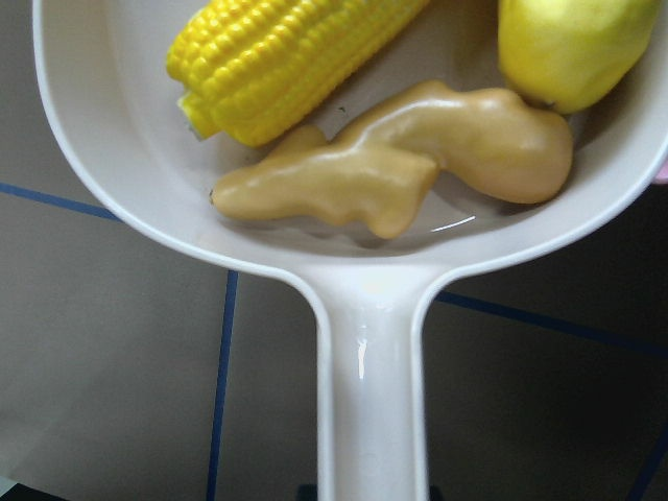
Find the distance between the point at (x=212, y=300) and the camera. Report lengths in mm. 470 mm
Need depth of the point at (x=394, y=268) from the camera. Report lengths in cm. 14.4 cm
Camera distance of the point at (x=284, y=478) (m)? 0.519 m
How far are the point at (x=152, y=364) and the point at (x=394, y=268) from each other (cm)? 43.8 cm
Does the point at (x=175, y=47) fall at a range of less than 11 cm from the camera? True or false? false
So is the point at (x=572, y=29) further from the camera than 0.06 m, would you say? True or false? true
